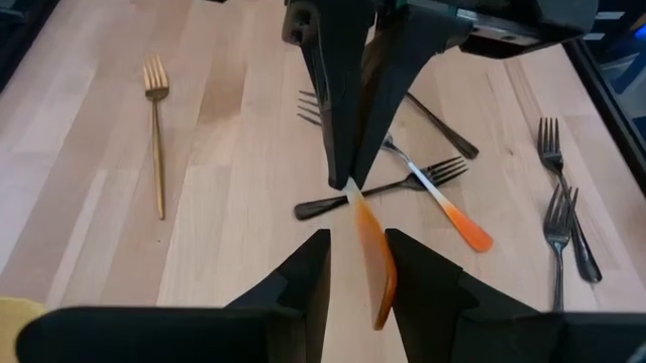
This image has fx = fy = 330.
The separation between the fingertips and the gold fork measures thirty-nine centimetres.
